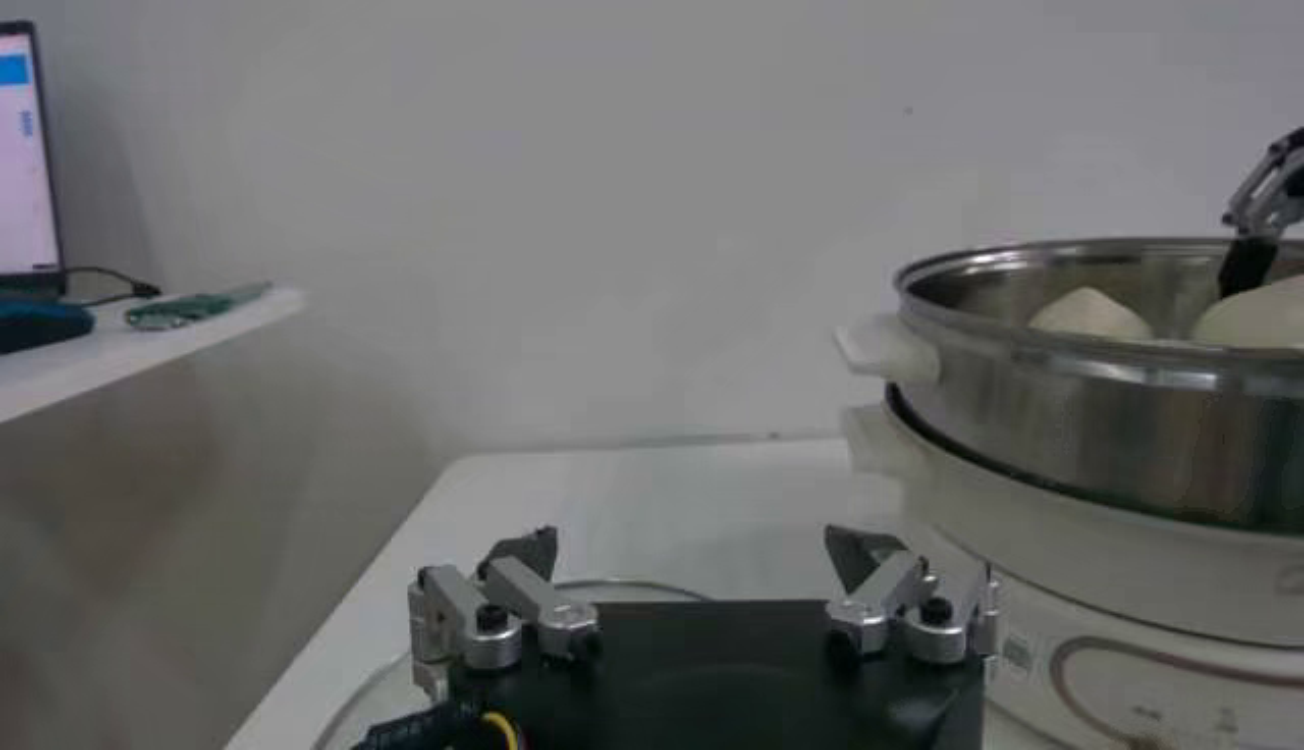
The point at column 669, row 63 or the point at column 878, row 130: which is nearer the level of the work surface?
point at column 878, row 130
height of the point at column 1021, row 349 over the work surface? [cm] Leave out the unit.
21.4
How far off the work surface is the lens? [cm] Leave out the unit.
31.2
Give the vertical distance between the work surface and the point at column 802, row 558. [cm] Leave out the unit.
0.0
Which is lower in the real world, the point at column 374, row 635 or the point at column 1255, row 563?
point at column 374, row 635
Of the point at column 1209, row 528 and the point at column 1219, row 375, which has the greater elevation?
point at column 1219, row 375
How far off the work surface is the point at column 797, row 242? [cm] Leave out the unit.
20.6
